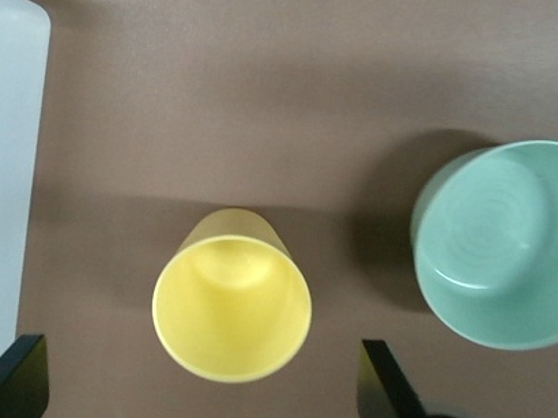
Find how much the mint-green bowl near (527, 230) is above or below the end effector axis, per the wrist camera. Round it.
1cm up
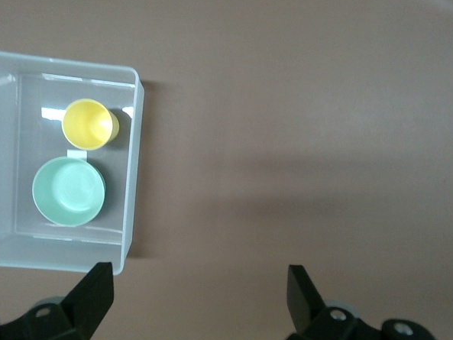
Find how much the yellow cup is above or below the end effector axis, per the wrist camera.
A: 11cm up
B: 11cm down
A: 11cm up
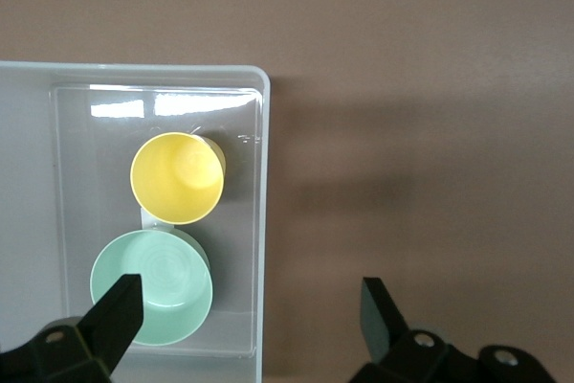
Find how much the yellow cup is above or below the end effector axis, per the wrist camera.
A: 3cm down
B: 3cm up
B: 3cm up
